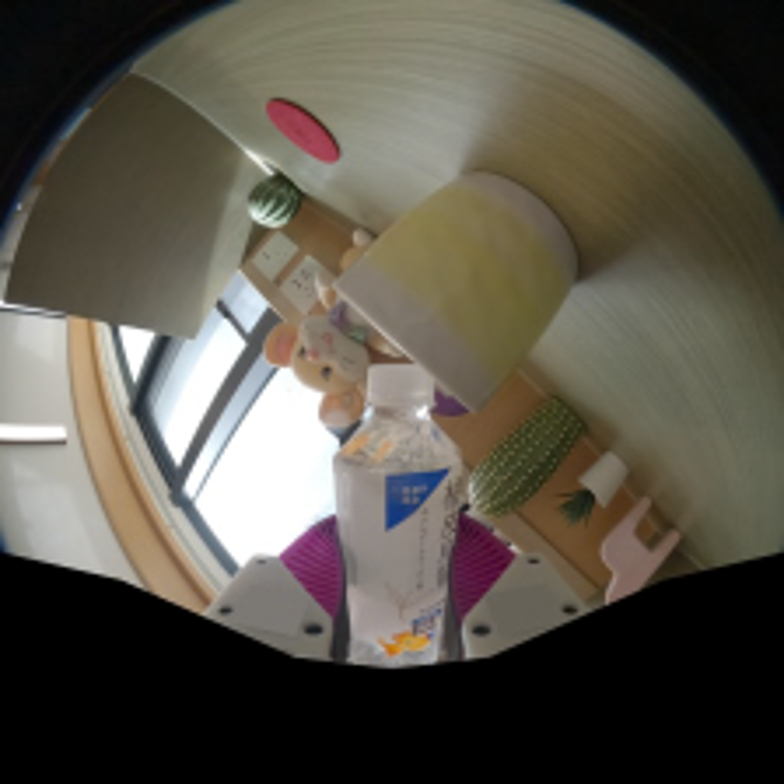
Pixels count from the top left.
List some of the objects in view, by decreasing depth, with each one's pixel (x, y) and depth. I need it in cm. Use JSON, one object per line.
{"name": "white calendar block", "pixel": [271, 260], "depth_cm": 54.8}
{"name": "white calendar block", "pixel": [302, 288], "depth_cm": 52.7}
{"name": "green cactus plush", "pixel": [278, 197], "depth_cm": 41.0}
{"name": "plush mouse toy", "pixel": [330, 351], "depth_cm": 40.7}
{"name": "green cactus plush", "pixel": [519, 467], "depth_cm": 35.5}
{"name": "small potted plant", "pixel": [600, 484], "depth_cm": 31.1}
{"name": "yellow white lampshade", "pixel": [467, 281], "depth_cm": 10.8}

